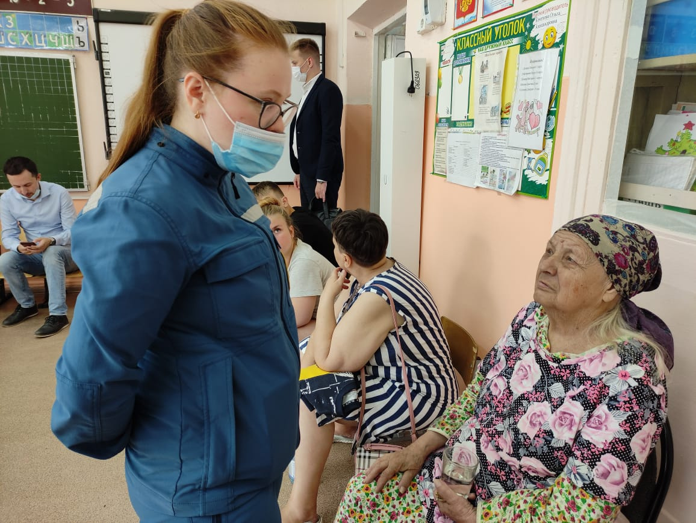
<question>What is the maximum extent of the black eyeglasses at pixel (267,106)? Answer in cm. Return JSON.</question>
<answer>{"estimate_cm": 15.6}</answer>
<question>the glass of water at pixel (459,468) how wide
Answer in cm. Return JSON.</question>
<answer>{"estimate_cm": 6.1}</answer>
<question>Q: distance between the black eyeglasses at pixel (267,106) and the glass of water at pixel (459,468)? Answer in cm. Return JSON.</question>
<answer>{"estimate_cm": 67.8}</answer>
<question>For this photo, is the glass of water at pixel (459,468) or the black eyeglasses at pixel (267,106) closer to the camera? Return JSON.</question>
<answer>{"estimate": "black eyeglasses"}</answer>
<question>distance camera the blue medical face mask at pixel (247,147)
Answer in cm. Return JSON.</question>
<answer>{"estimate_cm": 81.8}</answer>
